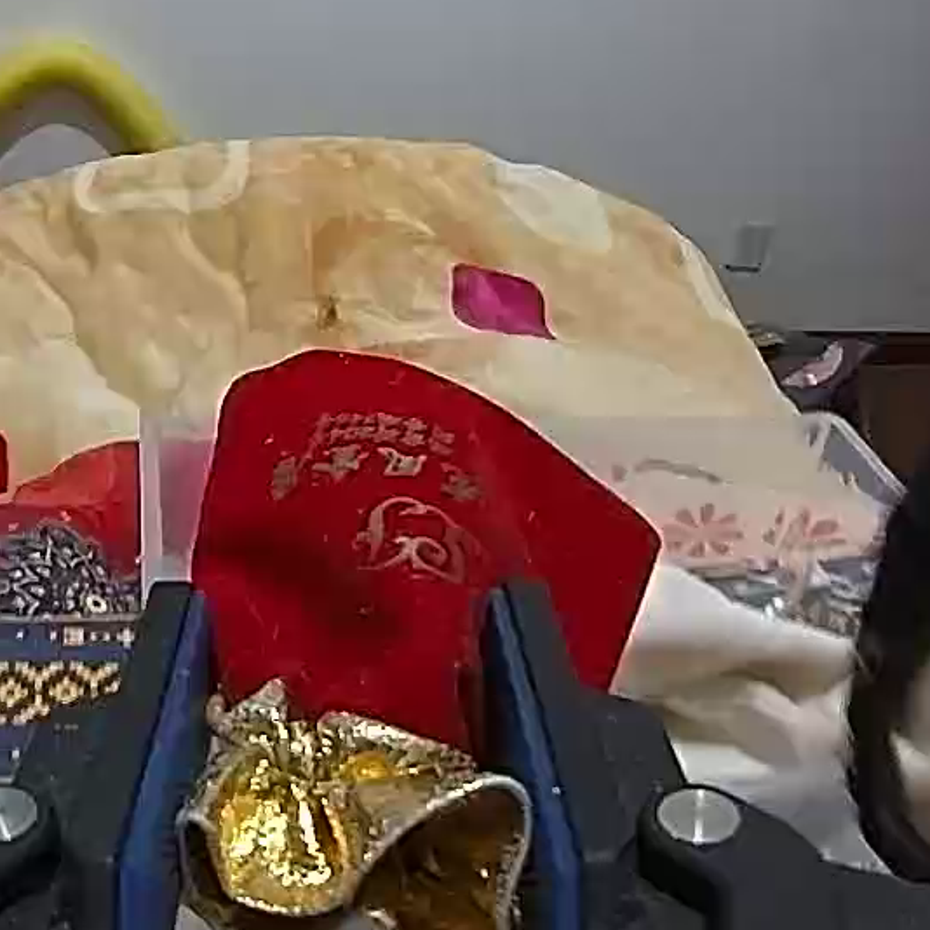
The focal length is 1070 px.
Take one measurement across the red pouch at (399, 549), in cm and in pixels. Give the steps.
Actual span ≈ 6.3 cm
Opposite edges: (200, 506), (640, 601)
Span in pixels = √((640 - 200)² + (601 - 506)²) = 450 px
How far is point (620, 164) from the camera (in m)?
1.818
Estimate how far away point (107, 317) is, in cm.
78.8
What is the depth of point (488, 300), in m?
0.855
